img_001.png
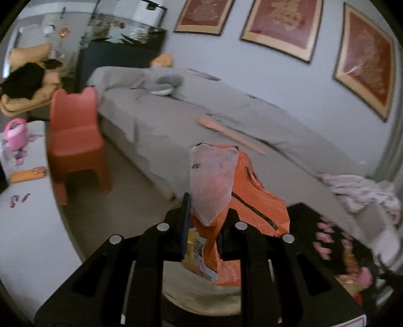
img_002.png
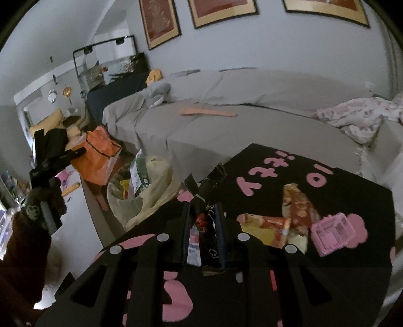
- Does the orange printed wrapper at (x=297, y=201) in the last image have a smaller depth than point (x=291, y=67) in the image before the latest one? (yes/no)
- yes
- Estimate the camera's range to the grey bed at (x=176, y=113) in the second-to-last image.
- 967 mm
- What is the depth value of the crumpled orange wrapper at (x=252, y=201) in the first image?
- 137 mm
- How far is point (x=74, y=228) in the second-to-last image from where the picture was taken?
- 529 mm
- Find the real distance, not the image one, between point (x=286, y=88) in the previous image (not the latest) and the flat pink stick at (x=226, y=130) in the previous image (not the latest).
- 727 mm
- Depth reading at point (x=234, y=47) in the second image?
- 1027 mm
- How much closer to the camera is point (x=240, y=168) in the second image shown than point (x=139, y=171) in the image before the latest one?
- 611 mm
